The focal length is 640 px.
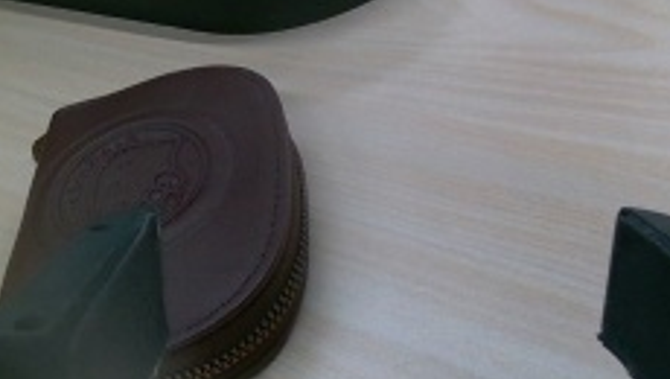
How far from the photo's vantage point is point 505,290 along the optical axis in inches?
6.59

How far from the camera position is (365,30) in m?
0.249

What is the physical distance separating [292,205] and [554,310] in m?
0.073

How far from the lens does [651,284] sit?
8.4cm

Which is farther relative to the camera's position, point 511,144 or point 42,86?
point 42,86

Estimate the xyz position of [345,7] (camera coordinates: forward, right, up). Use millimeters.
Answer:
(258, 4, 74)

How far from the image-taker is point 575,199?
0.592 ft

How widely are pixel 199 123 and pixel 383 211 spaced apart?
6.2 cm

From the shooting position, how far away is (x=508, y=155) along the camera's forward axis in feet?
0.641

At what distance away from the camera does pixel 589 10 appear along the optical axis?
9.06 inches

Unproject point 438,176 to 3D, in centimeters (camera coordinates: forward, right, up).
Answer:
(19.6, 3.2, 0.4)

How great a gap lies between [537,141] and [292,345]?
3.82 inches

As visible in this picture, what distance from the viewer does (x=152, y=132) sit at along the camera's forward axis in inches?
7.74

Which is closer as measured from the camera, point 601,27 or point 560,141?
point 560,141

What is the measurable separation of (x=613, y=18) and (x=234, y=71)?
0.438 feet

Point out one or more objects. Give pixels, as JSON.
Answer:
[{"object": "brown zipped leather pouch", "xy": [164, 211]}]

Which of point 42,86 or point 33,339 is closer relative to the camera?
point 33,339

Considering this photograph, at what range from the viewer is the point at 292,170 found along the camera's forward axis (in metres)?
0.180
